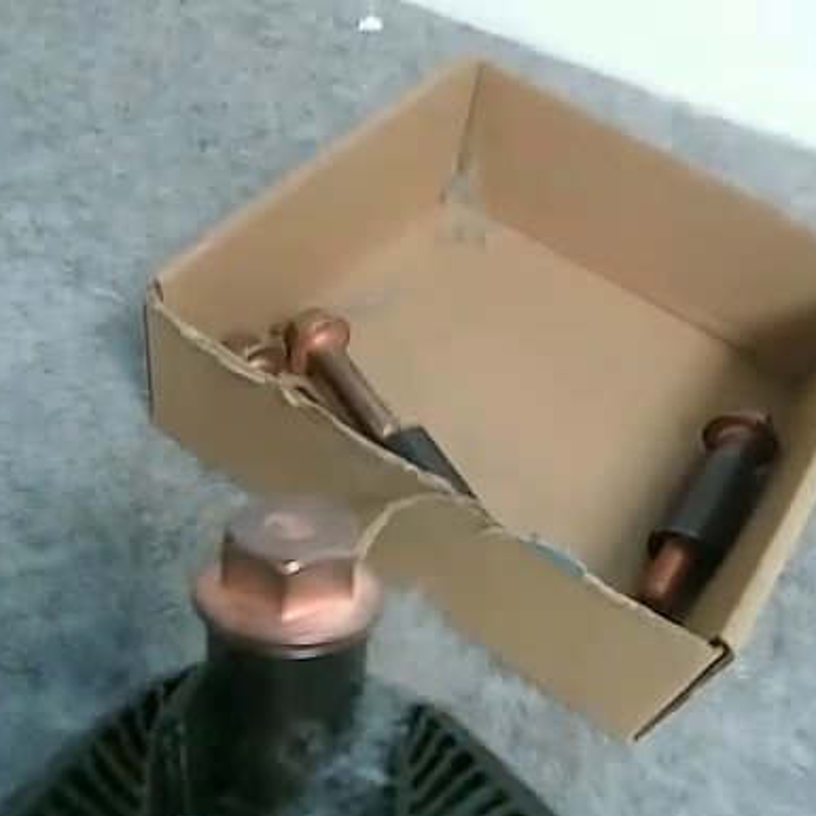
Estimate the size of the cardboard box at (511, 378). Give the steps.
Actual size ~ 15.2 cm
Endpoints: (219, 229), (801, 526)
Size in the image = sqrt((801 - 219)**2 + (526 - 229)**2) = 653 px
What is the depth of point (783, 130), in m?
0.41
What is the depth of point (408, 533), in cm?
22.3
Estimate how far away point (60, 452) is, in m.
0.25
